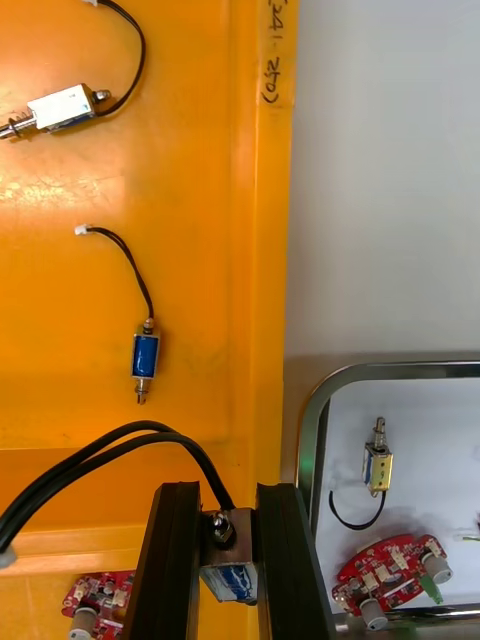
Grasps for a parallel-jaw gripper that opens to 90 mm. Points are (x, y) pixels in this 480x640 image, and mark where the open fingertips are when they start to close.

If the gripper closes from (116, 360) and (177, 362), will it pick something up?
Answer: Yes

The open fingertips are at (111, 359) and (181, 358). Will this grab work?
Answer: Yes

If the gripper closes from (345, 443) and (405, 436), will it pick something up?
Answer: Yes

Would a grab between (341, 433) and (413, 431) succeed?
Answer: Yes

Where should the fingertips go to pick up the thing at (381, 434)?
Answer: [[350, 456], [398, 454]]

